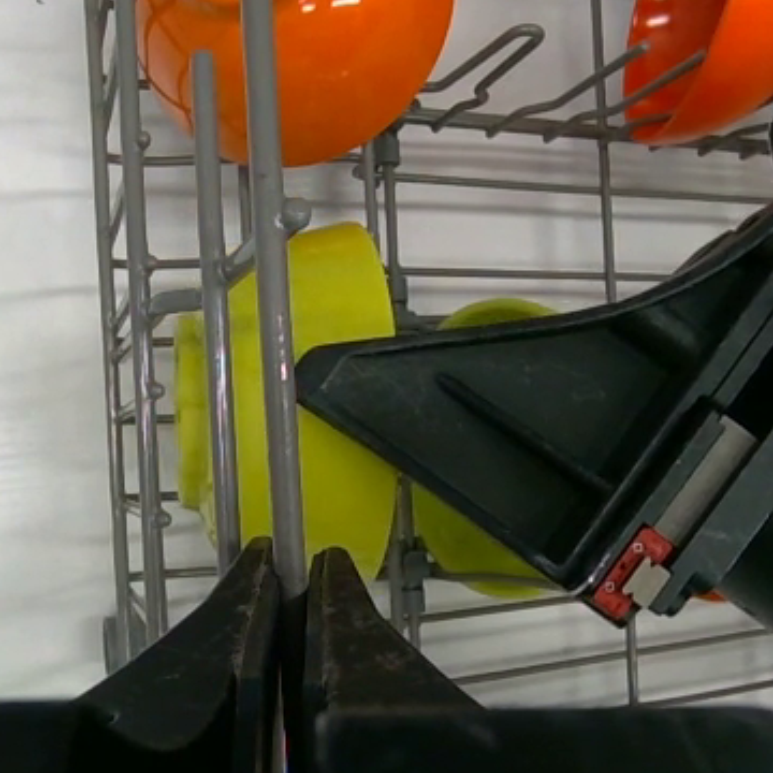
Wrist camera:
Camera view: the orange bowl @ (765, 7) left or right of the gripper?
right
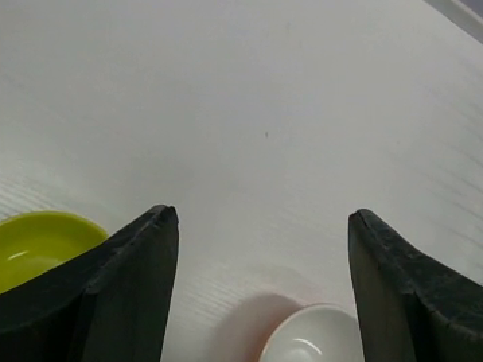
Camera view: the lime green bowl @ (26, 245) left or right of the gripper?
left
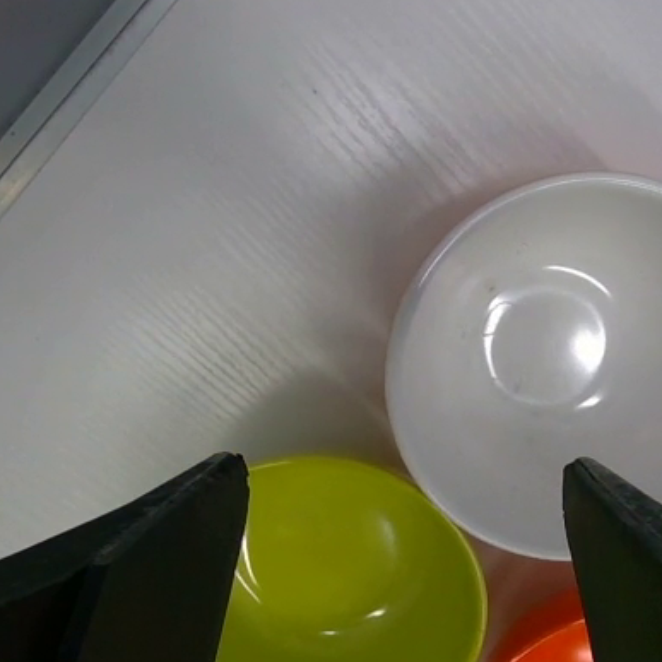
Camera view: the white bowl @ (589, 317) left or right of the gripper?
right
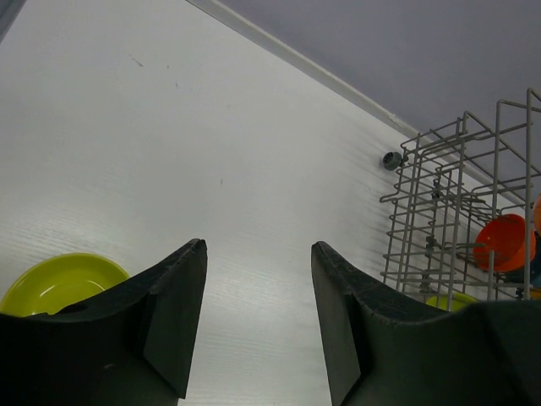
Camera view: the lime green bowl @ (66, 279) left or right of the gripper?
left
